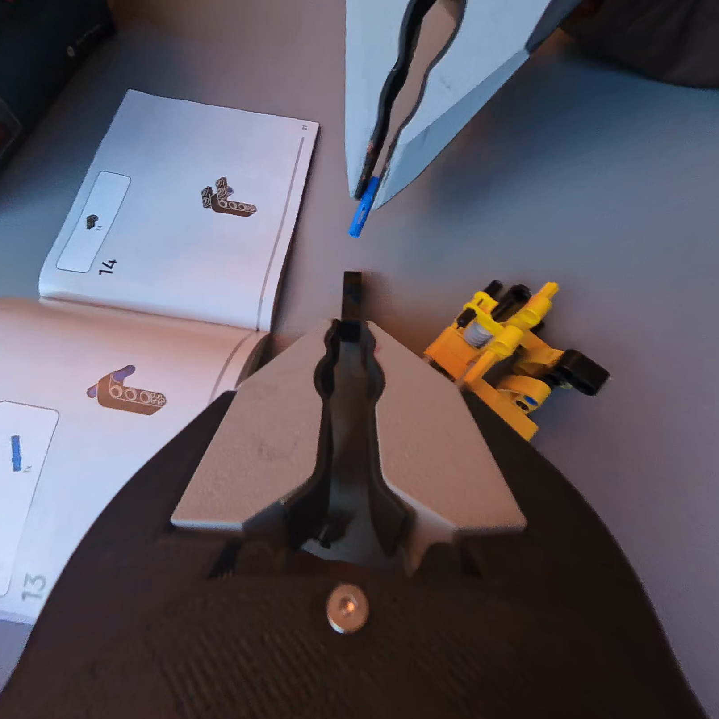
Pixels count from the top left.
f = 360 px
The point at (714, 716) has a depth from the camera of 132 mm.
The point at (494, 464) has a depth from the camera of 76 mm.
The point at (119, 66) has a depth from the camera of 192 mm.
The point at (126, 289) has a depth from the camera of 155 mm.
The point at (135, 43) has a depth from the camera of 197 mm.
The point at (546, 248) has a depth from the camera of 181 mm.
